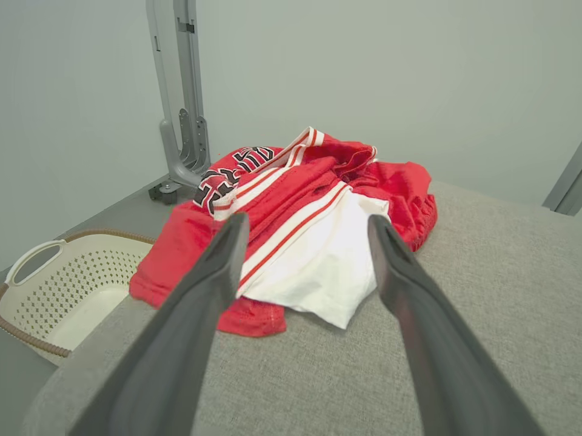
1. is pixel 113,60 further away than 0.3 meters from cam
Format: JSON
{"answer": true}
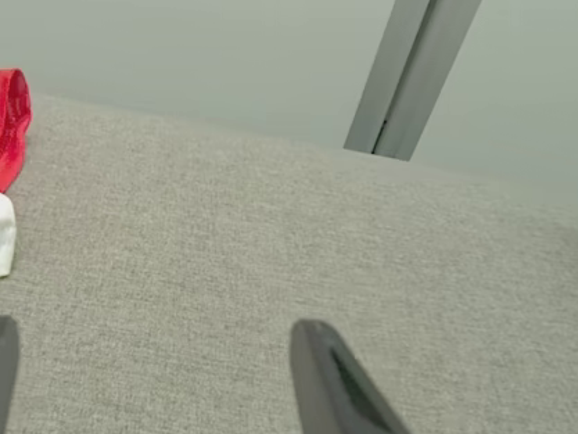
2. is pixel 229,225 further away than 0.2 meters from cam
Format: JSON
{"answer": true}
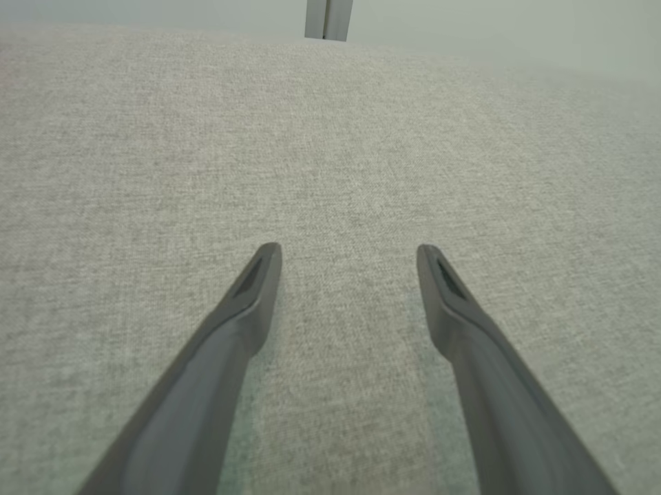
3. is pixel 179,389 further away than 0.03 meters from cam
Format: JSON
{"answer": true}
